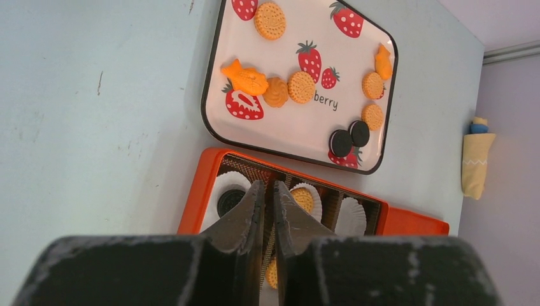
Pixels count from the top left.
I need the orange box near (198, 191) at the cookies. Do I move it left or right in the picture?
right
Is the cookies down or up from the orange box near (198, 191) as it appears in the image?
up
